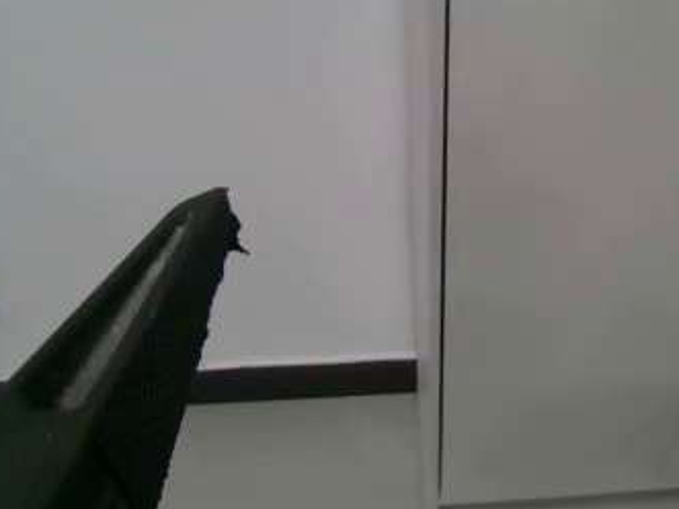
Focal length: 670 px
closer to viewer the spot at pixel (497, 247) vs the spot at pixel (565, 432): the spot at pixel (497, 247)
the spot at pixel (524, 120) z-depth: 31.8cm
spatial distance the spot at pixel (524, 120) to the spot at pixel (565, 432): 28.2cm
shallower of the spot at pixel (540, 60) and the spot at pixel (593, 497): the spot at pixel (540, 60)
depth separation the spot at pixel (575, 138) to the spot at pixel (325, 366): 39.3cm
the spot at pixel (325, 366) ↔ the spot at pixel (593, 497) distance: 30.1cm
